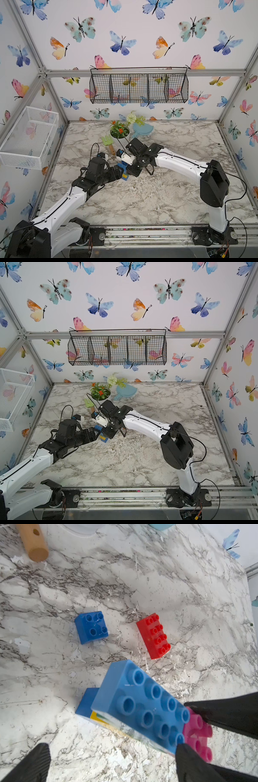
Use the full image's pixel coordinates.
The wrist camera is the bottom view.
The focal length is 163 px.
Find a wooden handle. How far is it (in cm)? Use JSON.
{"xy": [31, 536], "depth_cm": 16.4}
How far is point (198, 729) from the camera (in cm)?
10.4
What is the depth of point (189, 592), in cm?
38.1
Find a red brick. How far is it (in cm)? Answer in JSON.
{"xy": [153, 636], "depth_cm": 26.0}
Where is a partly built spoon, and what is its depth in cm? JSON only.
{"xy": [140, 703], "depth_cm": 9.0}
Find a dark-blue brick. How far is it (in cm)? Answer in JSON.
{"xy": [92, 627], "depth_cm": 19.8}
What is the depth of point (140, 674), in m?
0.09
